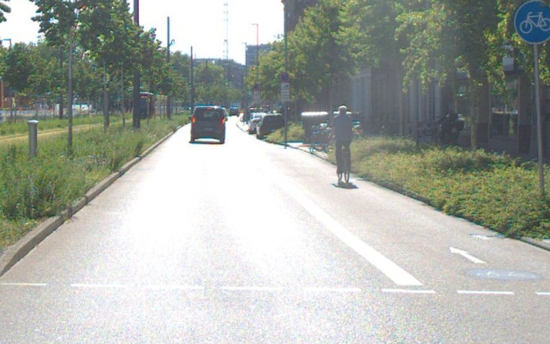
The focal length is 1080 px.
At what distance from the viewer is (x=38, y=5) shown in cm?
2641

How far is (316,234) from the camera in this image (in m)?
14.4

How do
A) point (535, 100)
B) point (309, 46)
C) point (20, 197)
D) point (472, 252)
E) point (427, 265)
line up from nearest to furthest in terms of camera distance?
point (427, 265) → point (472, 252) → point (20, 197) → point (535, 100) → point (309, 46)

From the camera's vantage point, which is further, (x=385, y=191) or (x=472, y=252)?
(x=385, y=191)

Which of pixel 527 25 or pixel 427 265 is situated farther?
pixel 527 25

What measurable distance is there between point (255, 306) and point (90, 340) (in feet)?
6.07

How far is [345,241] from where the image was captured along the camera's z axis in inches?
533

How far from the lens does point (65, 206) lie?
15.0 meters

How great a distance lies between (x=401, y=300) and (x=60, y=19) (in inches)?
713

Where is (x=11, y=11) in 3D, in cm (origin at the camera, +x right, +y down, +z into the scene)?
(-417, -241, 1685)

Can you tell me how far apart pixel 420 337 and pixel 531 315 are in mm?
1470

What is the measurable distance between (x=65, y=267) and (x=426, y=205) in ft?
34.0

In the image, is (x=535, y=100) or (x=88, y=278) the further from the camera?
(x=535, y=100)

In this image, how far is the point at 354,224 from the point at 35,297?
7614 mm

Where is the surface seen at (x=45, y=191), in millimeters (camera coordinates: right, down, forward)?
(-3273, 262, 15352)

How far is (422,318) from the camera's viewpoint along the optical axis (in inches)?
332

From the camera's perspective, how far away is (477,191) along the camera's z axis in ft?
61.0

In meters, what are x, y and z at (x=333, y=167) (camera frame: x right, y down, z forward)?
(1.74, -0.12, 32.34)

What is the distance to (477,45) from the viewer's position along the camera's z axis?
25931 millimetres

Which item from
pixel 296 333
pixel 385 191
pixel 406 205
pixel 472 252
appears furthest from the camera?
pixel 385 191

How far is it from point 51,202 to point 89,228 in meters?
0.95

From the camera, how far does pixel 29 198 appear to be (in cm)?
1474

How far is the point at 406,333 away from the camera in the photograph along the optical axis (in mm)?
7863
